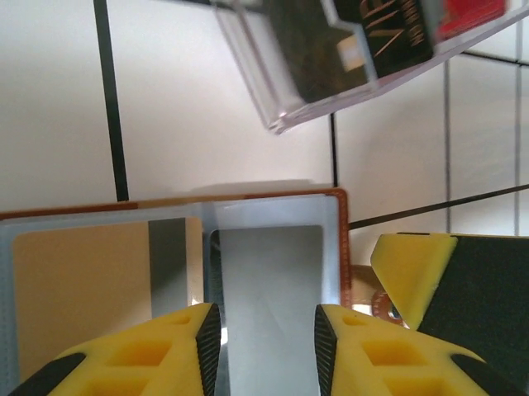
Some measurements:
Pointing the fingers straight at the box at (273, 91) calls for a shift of 0.3 centimeters to the right and 5.1 centimeters up.
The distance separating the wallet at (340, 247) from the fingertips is 7.5 centimeters.
